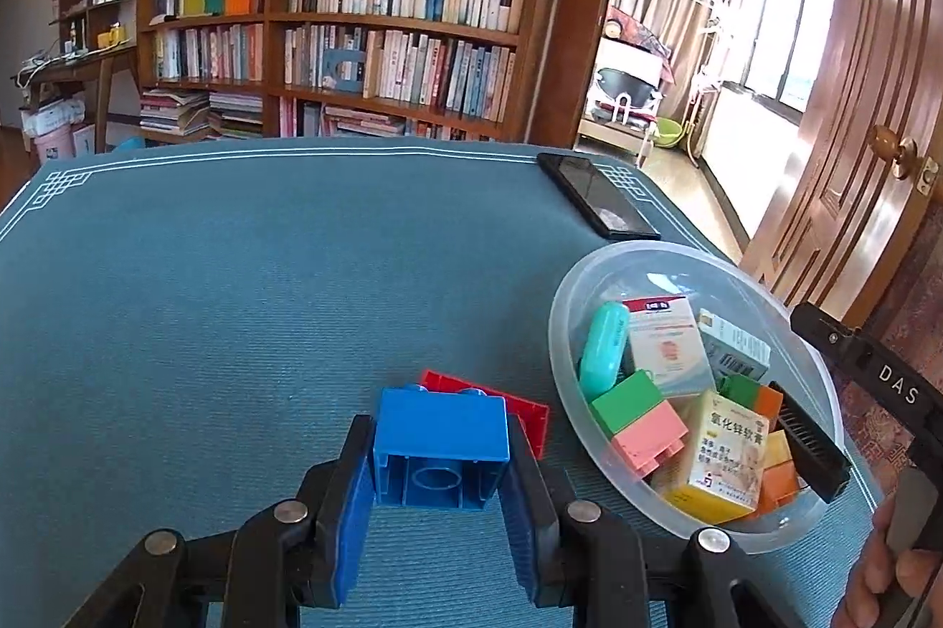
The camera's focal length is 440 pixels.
- When the black phone at pixel (x=596, y=197) is spotted before the blue block at pixel (x=440, y=449) during a straight side-to-side glance across the photo, toward which side, left or right, is the glance moving?
- left
- Is it wrong to say that the black phone at pixel (x=596, y=197) sits left of the blue block at pixel (x=440, y=449) from the camera's point of view?
- yes
- If the screen darkens row by row starting at the bottom, which of the black phone at pixel (x=596, y=197) or the blue block at pixel (x=440, y=449) goes dark first?
- the blue block
- Rotating the picture 90 degrees counterclockwise, which would sit farther left, the blue block at pixel (x=440, y=449) or the black phone at pixel (x=596, y=197)?
- the black phone
